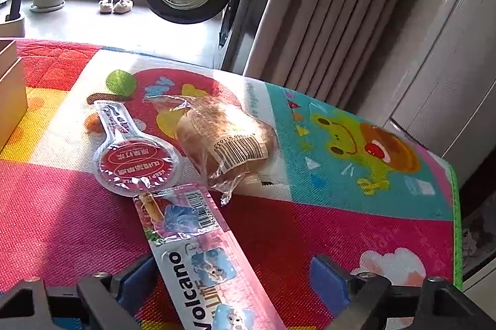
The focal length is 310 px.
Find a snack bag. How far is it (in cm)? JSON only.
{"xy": [227, 145], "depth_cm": 19.2}
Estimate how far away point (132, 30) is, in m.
1.638
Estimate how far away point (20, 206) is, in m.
0.167
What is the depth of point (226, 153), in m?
0.189
